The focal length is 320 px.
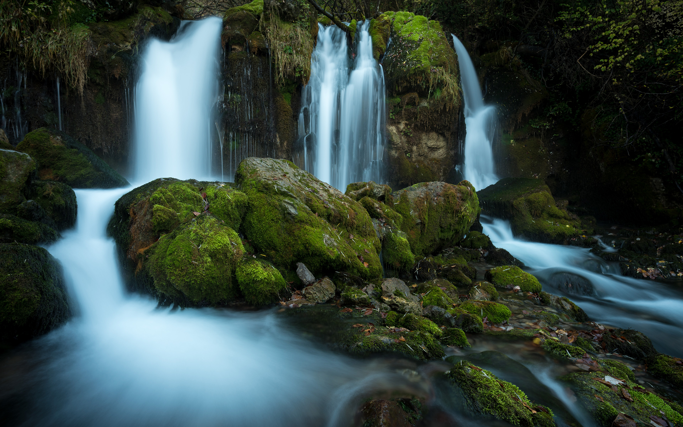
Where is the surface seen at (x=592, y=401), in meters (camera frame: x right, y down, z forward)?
(1.93, 1.45, 2.48)

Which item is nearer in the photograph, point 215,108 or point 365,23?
point 215,108

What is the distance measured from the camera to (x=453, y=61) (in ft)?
41.8

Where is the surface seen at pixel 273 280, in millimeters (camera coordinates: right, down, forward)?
(-877, 867, 4168)

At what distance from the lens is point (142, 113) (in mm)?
9695

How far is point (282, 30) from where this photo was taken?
1066cm

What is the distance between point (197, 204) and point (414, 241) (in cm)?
435

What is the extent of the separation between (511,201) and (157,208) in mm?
10119

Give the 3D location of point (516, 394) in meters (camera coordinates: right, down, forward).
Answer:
(1.36, 1.41, 2.51)

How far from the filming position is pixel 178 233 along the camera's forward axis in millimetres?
4027

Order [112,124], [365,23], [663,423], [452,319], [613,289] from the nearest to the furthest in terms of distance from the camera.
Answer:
[663,423] → [452,319] → [613,289] → [112,124] → [365,23]

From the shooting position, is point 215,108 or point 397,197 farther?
point 215,108

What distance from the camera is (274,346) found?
3.39m

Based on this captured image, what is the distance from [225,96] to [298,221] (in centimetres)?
750

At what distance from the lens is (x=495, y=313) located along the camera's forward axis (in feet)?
13.7

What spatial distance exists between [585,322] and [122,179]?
934 cm

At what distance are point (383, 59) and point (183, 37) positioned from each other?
7185mm

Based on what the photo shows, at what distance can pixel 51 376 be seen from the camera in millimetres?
2650

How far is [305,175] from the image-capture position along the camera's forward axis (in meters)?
6.25

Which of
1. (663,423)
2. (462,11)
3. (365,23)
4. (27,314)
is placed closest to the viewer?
(663,423)

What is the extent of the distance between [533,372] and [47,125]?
11561 mm

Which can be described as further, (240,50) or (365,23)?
(365,23)

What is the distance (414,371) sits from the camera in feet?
9.41
